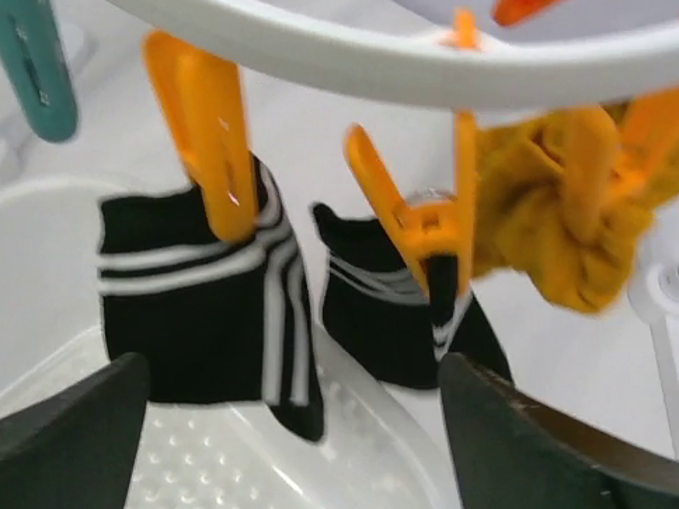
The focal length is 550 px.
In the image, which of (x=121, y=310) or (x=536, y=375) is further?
(x=536, y=375)

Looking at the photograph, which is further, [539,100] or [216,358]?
[216,358]

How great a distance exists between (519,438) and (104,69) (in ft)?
1.952

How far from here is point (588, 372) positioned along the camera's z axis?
0.448 metres

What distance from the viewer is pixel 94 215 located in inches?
13.31

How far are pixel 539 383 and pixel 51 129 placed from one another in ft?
1.287

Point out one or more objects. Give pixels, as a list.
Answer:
- mustard sock (539,240)

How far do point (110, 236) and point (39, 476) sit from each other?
0.097 m

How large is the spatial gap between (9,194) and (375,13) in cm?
48.6

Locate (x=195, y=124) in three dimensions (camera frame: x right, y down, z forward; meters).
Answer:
(-0.034, -0.031, 0.131)

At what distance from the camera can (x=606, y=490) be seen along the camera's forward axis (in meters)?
0.070

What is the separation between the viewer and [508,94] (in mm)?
113

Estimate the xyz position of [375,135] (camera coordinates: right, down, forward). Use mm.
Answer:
(35, -118, 559)

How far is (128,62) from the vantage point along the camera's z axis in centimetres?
58.1

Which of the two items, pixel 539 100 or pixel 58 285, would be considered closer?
pixel 539 100

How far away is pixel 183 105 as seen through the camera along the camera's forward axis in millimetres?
130

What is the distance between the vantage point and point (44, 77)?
0.514 ft

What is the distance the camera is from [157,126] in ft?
1.762
